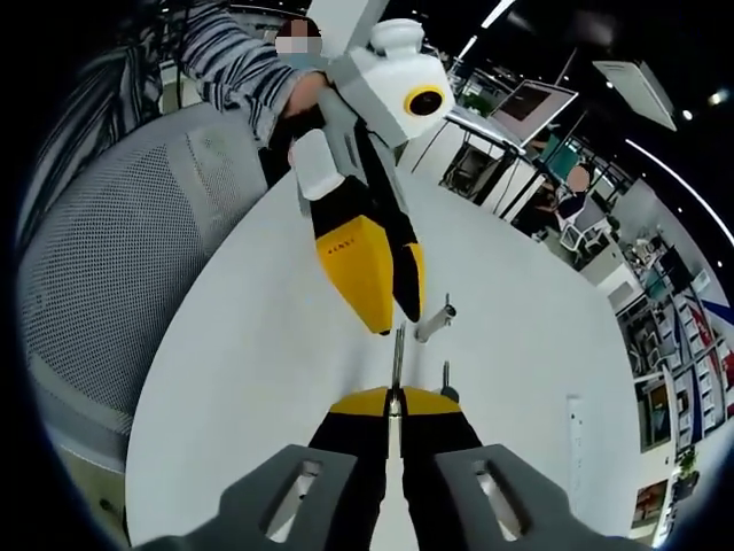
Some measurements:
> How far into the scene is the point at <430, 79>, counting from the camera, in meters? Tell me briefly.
Looking through the camera, the point at <430, 79> is about 0.106 meters away.
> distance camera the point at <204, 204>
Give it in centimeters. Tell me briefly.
The point at <204, 204> is at a depth of 23.1 centimeters.
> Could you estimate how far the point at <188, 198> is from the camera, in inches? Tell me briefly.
The point at <188, 198> sits 8.0 inches from the camera.
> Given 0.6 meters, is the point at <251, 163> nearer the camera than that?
Yes
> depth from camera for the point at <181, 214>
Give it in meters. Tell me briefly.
The z-distance from the camera to the point at <181, 214> is 0.199 meters.
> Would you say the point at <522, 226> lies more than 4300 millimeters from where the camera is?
No
